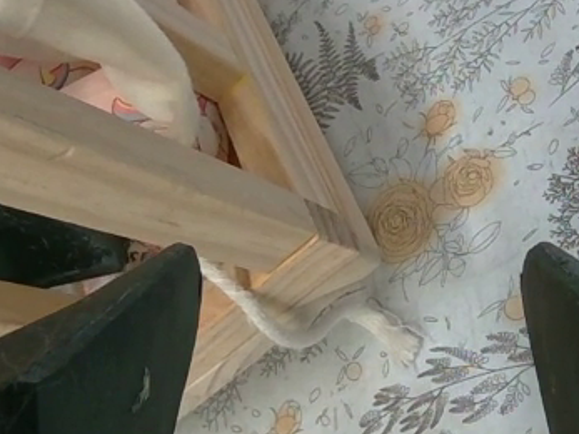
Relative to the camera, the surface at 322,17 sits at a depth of 43.8 centimetres.
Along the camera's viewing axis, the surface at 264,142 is 26.2 centimetres out.
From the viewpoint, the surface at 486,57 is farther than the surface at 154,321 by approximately 23.3 centimetres.
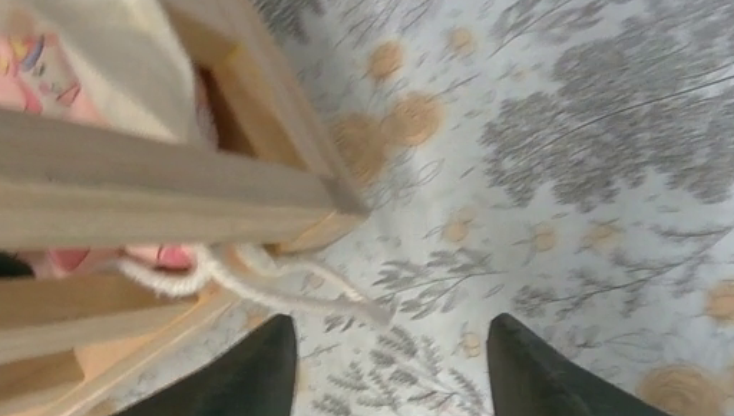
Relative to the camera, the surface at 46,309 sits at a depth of 19.2 centimetres.
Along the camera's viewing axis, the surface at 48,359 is 26.7 centimetres out.
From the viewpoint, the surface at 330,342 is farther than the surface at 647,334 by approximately 6.4 centimetres.
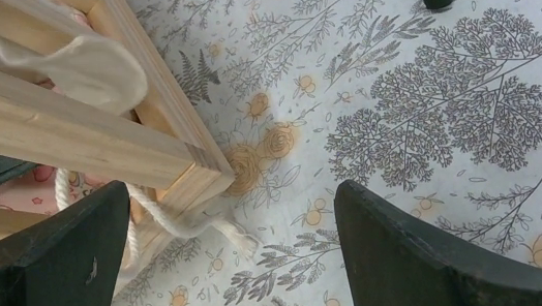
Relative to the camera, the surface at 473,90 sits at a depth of 29.3 centimetres.
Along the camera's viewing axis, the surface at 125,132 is 19.7 centimetres out.
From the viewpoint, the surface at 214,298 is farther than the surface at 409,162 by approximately 5.0 centimetres.
